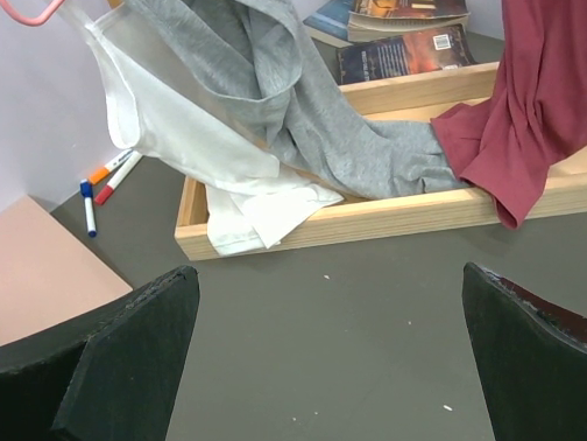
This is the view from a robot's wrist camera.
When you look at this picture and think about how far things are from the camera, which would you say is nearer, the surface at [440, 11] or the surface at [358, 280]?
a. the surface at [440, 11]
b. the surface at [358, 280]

b

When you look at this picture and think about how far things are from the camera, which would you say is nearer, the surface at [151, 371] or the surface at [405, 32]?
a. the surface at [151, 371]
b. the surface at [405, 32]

a

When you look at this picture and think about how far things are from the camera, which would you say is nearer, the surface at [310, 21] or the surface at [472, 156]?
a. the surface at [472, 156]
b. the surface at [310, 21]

a

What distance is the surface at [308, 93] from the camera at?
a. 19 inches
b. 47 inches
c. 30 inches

a

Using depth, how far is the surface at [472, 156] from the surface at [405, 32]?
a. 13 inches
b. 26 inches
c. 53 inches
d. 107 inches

a

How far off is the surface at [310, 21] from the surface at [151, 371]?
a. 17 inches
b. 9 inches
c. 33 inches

c

